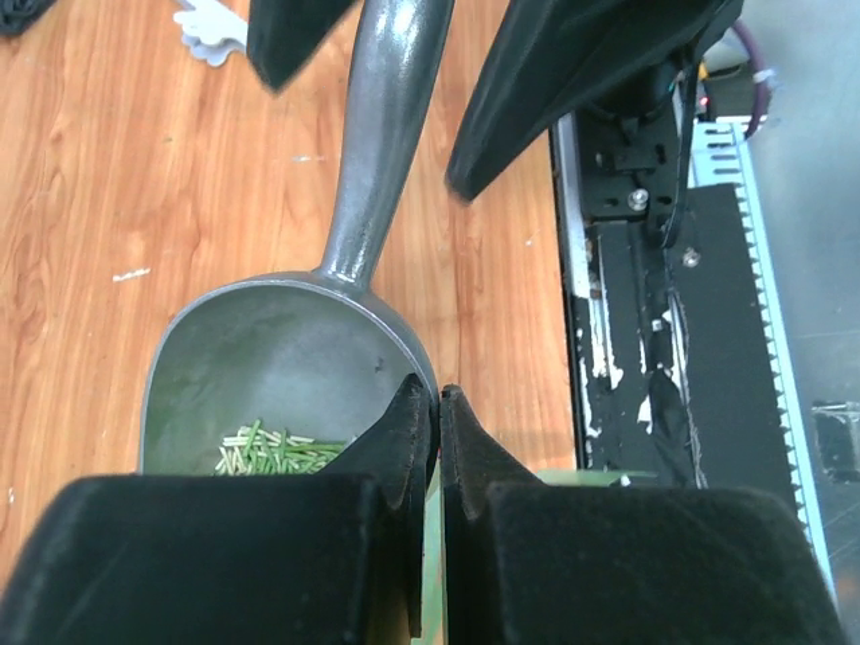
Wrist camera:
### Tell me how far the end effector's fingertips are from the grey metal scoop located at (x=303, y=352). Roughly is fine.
About 4 cm

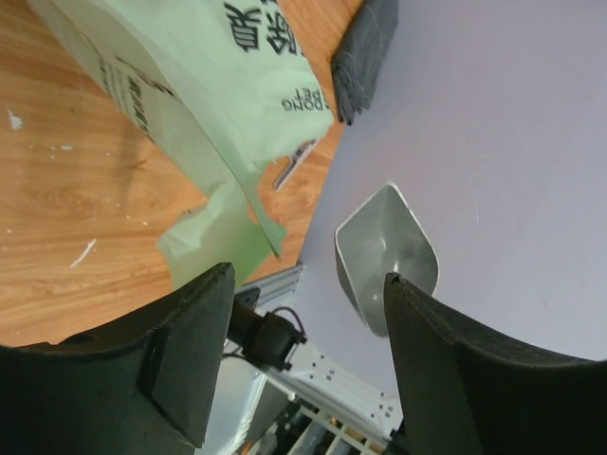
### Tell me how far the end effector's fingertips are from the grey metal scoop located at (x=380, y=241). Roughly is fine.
About 15 cm

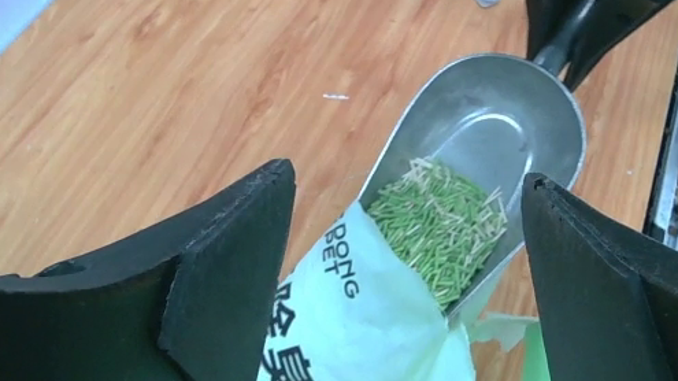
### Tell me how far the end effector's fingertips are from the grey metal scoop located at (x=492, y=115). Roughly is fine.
About 14 cm

